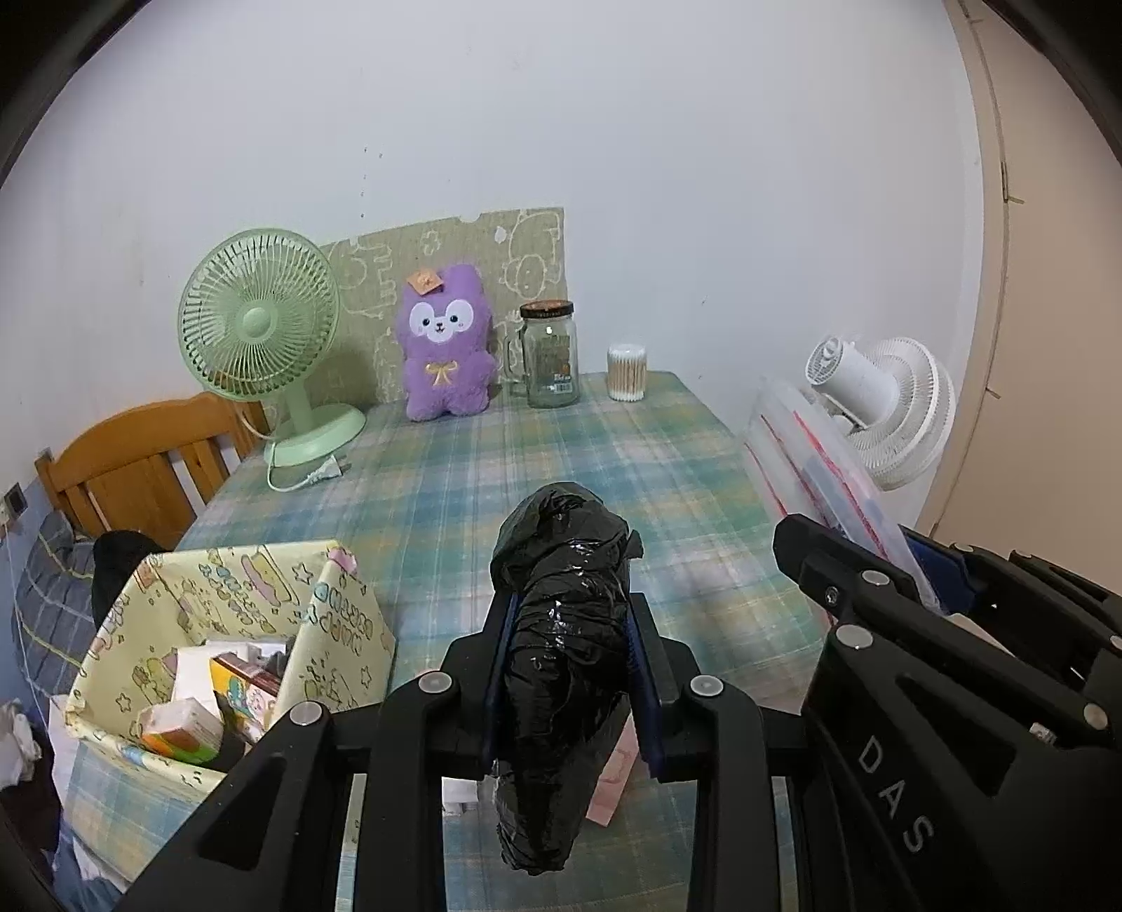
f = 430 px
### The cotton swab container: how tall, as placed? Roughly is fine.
It's 7 centimeters tall.

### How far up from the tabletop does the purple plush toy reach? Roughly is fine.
It's 18 centimeters tall.

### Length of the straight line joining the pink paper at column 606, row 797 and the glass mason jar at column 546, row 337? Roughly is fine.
The distance is about 51 centimeters.

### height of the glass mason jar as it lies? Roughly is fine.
It's 13 centimeters tall.

